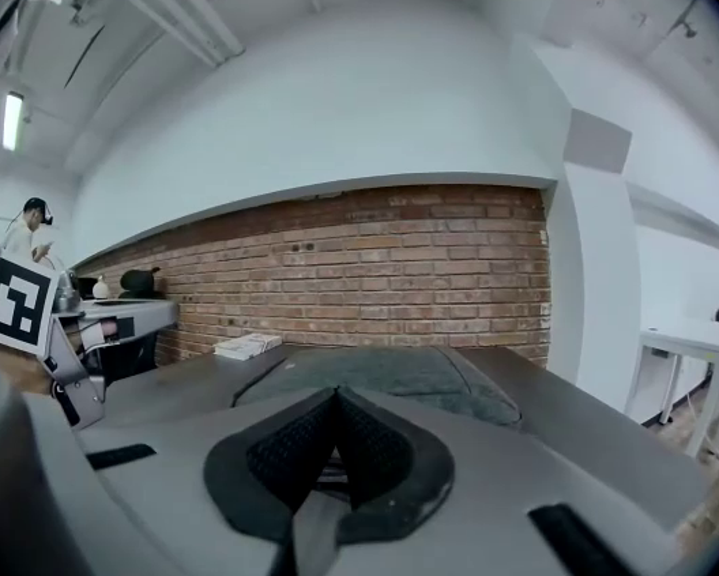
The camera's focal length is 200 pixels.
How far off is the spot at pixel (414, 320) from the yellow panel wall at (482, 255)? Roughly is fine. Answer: not in the image
Can you see a brick wall? (Y/N) Answer: Y
